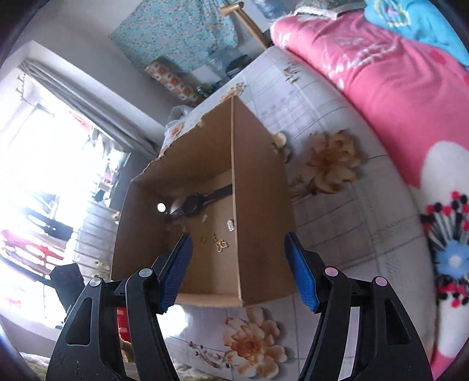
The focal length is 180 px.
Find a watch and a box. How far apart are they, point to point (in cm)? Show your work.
Watch: pixel (196, 202), depth ≈ 32.4 cm
Box: pixel (261, 205), depth ≈ 15.3 cm
Difference in the image plane ≈ 9.7 cm
Depth difference = 32.4 - 15.3 = 17.1 cm
Straight-line distance = sqrt(difference in the image plane^2 + depth difference^2) = sqrt(9.7^2 + 17.1^2) = 19.7 cm
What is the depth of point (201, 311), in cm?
24.9
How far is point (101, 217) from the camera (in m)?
1.97
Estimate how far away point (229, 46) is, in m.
1.45
